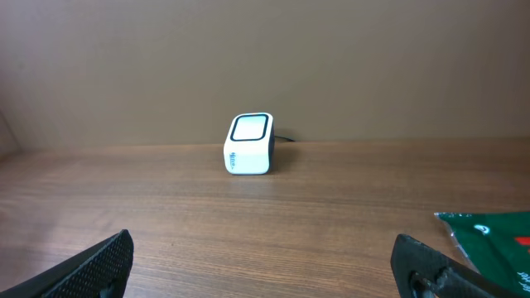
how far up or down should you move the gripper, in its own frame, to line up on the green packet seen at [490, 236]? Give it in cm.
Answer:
You'd move 15.0 cm down.
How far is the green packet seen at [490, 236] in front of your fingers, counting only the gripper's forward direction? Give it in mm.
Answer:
169 mm forward.
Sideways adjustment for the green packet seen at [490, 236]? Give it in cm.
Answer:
26.5 cm to the right, more or less.
